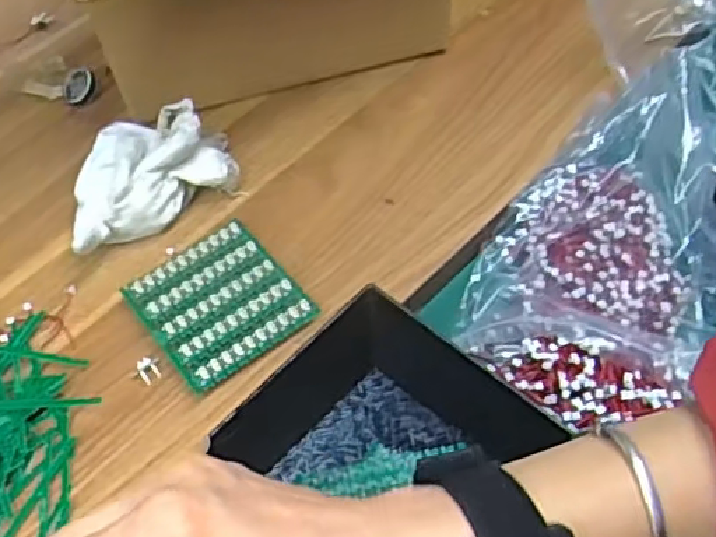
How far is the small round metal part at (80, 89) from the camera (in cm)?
57.7
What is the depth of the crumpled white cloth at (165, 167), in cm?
50.2
